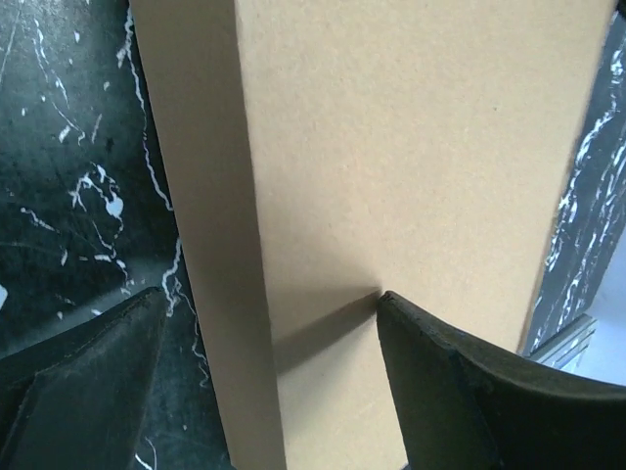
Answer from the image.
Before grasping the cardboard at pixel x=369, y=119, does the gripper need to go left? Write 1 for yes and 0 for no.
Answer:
0
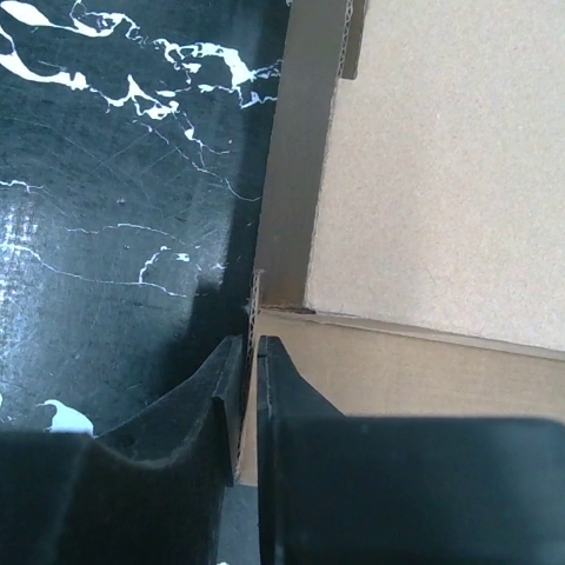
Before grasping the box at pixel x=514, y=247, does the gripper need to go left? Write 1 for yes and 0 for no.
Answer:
0
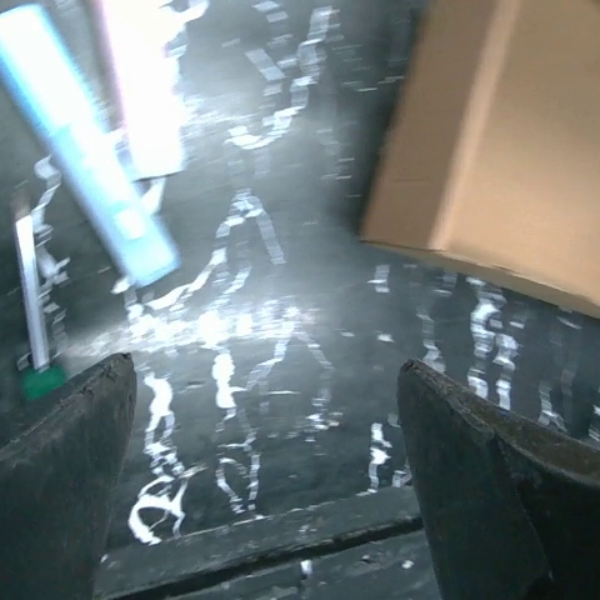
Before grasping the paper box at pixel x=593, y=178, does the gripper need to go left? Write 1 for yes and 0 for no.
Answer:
0
